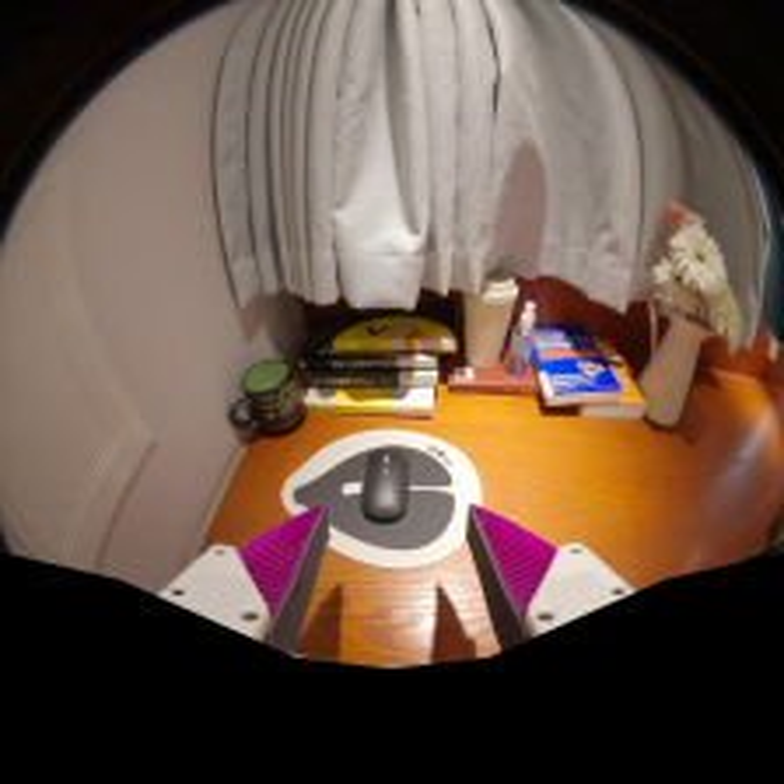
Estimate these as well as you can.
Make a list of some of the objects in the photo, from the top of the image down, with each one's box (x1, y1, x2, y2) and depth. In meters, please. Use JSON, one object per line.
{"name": "white travel cup", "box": [462, 270, 518, 368], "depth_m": 0.453}
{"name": "clear plastic bottle", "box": [508, 301, 536, 378], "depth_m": 0.467}
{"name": "book", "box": [304, 312, 458, 357], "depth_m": 0.535}
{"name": "book", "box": [532, 326, 623, 406], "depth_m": 0.484}
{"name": "book", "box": [578, 336, 648, 420], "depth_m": 0.416}
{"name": "book", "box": [301, 350, 438, 371], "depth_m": 0.502}
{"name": "dark green mug", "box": [228, 357, 304, 434], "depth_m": 0.427}
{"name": "book", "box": [448, 357, 539, 396], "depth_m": 0.508}
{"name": "book", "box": [304, 368, 438, 388], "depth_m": 0.515}
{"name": "book", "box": [304, 388, 434, 416], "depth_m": 0.506}
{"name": "gray white mouse pad", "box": [280, 430, 483, 567], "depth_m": 0.387}
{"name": "black computer mouse", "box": [360, 448, 410, 522], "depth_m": 0.383}

